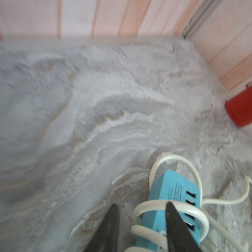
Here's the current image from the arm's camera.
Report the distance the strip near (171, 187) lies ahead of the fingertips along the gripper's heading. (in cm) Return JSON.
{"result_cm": 4.2}

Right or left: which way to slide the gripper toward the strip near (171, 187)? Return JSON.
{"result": "right"}

